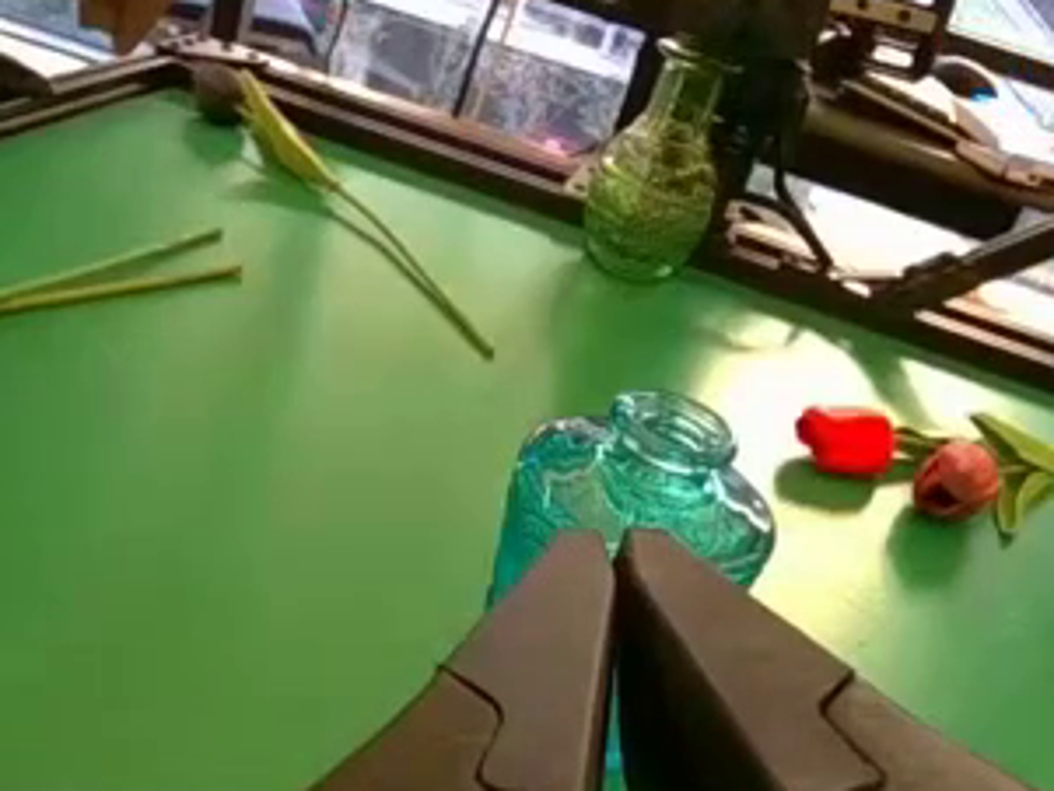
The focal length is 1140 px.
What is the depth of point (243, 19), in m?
2.198
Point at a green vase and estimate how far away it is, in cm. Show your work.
Pixel: (660, 159)
Endpoints: (603, 149), (715, 177)
Apparent size = sqrt((715 - 603)**2 + (177 - 149)**2) = 115 px
Real size ~ 6.8 cm
Depth = focal length * real size / apparent size = 1140 * 6.8 / 115 = 67.4 cm
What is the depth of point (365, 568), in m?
0.360
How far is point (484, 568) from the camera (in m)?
0.378
